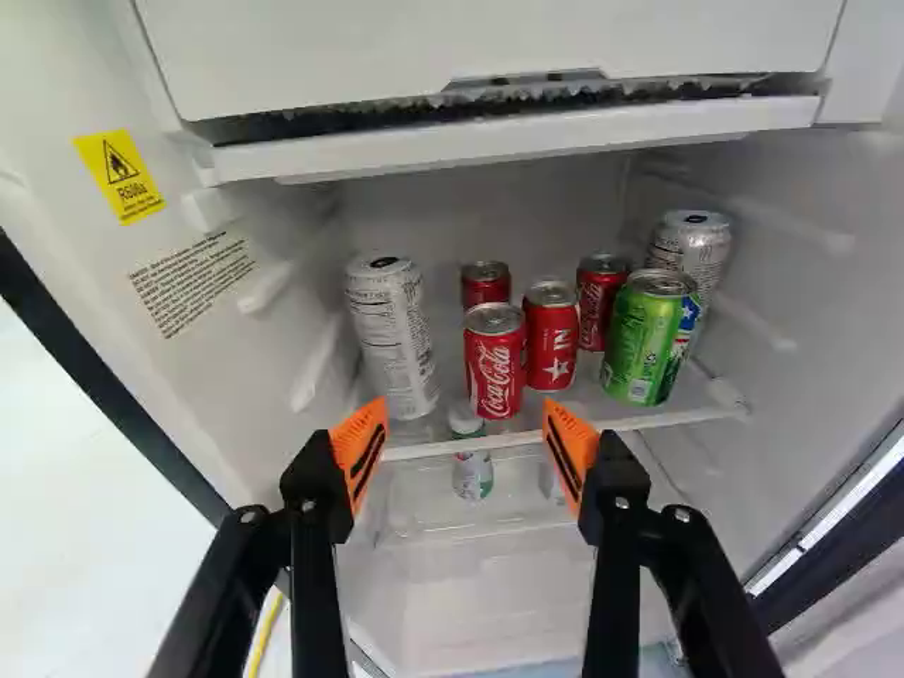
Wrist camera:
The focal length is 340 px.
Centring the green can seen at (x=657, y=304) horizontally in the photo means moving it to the left.
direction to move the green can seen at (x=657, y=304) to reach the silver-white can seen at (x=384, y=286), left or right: left
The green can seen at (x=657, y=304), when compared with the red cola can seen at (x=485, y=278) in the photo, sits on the right.
